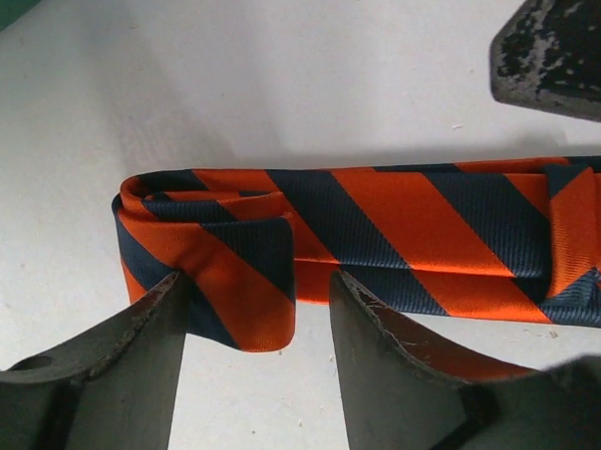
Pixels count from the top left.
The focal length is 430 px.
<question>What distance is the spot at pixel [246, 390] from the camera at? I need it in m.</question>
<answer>0.186 m</answer>
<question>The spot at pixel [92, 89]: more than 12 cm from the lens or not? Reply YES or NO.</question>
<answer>YES</answer>
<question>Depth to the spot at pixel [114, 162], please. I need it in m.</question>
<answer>0.182 m</answer>
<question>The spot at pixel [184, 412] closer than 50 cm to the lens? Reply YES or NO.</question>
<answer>YES</answer>
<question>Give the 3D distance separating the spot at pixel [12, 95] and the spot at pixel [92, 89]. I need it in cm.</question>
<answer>4.4 cm</answer>
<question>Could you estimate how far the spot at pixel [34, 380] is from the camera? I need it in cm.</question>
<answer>4.9 cm</answer>
